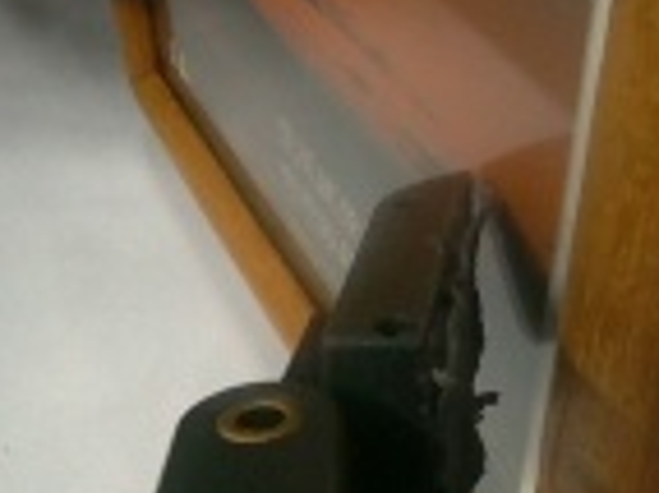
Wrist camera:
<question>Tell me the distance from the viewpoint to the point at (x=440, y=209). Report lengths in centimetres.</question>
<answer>~9 centimetres.</answer>
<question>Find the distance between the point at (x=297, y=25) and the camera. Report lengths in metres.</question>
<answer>~0.13 metres.</answer>
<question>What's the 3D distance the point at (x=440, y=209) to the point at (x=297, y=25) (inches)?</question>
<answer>~2 inches.</answer>
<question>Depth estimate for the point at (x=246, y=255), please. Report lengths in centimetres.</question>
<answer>~20 centimetres.</answer>
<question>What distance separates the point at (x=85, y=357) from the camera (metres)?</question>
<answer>~0.22 metres.</answer>
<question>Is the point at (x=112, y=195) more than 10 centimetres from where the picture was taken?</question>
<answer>Yep.</answer>
